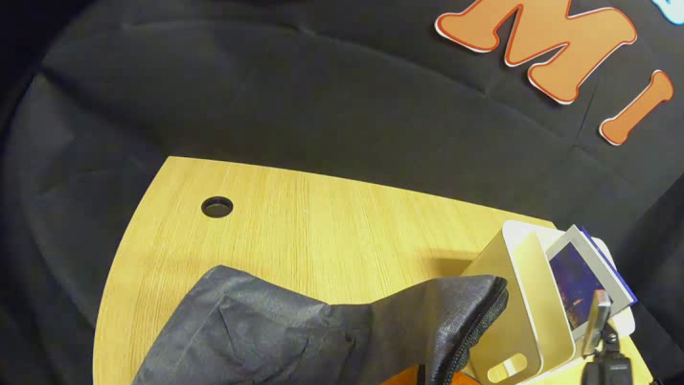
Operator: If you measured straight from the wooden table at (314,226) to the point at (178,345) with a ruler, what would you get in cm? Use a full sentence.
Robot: In the real scene, the wooden table at (314,226) and the point at (178,345) are separated by 33.5 centimetres, point to point.
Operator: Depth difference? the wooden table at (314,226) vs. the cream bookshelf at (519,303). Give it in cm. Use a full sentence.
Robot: The depth offset of the wooden table at (314,226) relative to the cream bookshelf at (519,303) is 24.2 centimetres.
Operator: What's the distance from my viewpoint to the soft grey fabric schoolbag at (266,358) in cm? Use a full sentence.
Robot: Seen from the camera, the soft grey fabric schoolbag at (266,358) lies at a depth of 30.1 centimetres.
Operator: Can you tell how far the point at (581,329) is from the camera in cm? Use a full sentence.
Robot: The distance from the camera to the point at (581,329) is 29.6 centimetres.
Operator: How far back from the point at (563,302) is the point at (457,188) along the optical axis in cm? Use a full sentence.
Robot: Subtracting the depth of the point at (563,302) from that of the point at (457,188) gives 39.1 centimetres.
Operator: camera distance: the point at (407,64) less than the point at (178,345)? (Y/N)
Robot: N
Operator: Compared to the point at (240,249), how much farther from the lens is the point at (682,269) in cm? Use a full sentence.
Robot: From the viewpoint, the point at (682,269) is farther than the point at (240,249) by approximately 13.3 centimetres.
